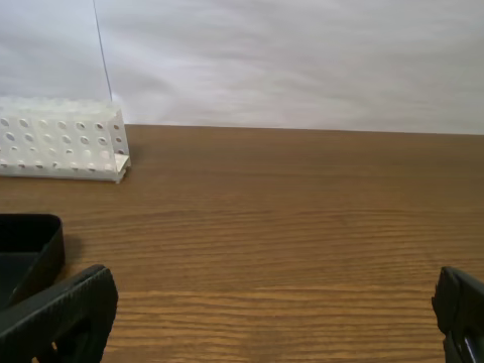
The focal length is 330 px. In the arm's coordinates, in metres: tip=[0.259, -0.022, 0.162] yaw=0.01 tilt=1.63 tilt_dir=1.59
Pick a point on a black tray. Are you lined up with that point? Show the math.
Black tray: at (7, 245)
Where the gripper would land if lowered straight down: below the picture
Offset right in the picture ≈ -0.258 m
Offset up in the picture ≈ 0.151 m
Picture right, in the arm's axes = (cos(yaw), sin(yaw)) = (cos(0.01), sin(0.01)) = (1.000, 0.010)
Picture up, in the arm's axes = (-sin(yaw), cos(yaw)) = (-0.010, 1.000)
Move = offset right · picture right + offset up · picture up = -0.258 · (1.000, 0.010) + 0.151 · (-0.010, 1.000) = (-0.260, 0.148) m
New position = tip + move = (0.259, -0.022) + (-0.260, 0.148) = (-0.001, 0.126) m
Distance to move = √((-0.260)² + 0.148²) = 0.299 m
Lined up (within 0.02 m)? 0.299 ≥ 0.02, so no
